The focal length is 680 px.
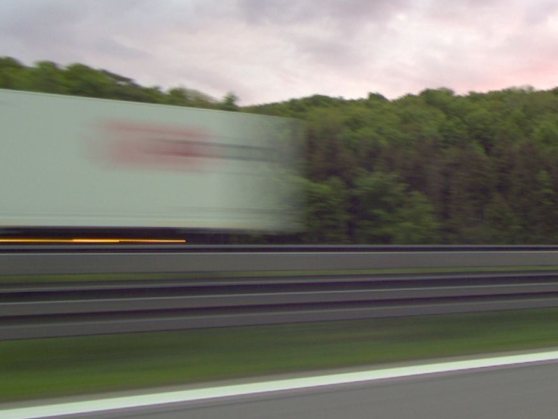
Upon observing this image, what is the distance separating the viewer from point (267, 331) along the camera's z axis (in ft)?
27.9

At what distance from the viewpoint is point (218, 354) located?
23.4 feet

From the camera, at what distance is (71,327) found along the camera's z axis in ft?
21.0

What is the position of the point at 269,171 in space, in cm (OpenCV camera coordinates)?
(-18, -85, 1638)

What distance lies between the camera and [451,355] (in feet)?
24.6

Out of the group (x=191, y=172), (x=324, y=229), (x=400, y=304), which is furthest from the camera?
(x=324, y=229)

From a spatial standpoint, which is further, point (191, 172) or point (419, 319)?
point (191, 172)

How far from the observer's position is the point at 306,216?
16.8 metres

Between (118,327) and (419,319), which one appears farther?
(419,319)

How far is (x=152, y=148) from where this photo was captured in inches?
603

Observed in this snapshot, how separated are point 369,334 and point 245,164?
797 cm

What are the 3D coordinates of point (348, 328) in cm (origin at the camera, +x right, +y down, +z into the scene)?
(95, 154, 915)

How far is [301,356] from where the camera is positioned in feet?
23.7

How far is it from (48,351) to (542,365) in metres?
5.30

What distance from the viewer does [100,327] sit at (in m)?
6.48

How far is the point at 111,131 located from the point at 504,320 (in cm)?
947

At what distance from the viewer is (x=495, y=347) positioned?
7.78m

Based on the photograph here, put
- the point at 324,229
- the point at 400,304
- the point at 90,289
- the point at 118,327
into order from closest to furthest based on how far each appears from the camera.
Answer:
the point at 118,327
the point at 400,304
the point at 90,289
the point at 324,229

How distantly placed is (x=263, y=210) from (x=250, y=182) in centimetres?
72

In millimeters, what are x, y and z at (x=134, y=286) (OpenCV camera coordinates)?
(-1772, 922, 8847)

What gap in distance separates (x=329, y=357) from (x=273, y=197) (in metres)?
9.49

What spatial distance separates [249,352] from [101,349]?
144cm

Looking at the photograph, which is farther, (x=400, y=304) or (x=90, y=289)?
(x=90, y=289)
